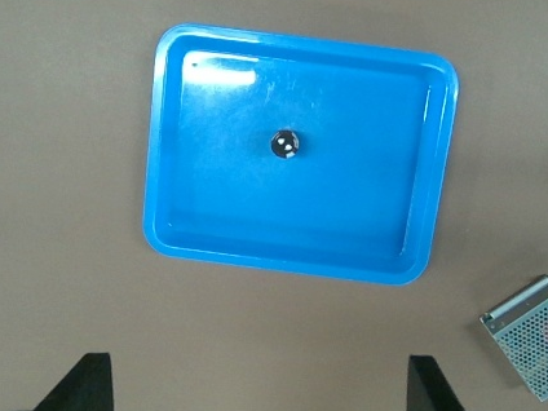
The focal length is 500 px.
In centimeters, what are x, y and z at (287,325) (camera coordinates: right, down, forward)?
(1.7, 14.8, 62.7)

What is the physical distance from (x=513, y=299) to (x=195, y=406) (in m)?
0.422

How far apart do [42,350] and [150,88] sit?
361 mm

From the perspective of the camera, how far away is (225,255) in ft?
1.913

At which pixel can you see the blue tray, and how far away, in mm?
(184,219), 606 mm

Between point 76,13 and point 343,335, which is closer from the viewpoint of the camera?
point 76,13

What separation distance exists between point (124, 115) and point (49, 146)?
9.8cm

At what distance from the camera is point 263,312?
62.5cm

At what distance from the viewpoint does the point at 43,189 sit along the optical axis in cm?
60.7

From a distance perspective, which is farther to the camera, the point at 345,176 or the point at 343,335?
the point at 343,335

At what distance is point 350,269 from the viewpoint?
1.914 ft

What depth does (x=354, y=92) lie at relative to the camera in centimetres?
56.9

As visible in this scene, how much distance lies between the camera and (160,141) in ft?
1.861

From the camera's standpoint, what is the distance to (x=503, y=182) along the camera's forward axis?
0.582 meters

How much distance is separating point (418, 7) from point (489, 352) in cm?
42.7

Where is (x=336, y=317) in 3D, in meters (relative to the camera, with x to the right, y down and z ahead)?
(0.078, 0.138, 0.622)

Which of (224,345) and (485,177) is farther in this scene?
(224,345)

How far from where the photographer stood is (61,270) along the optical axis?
62.6cm
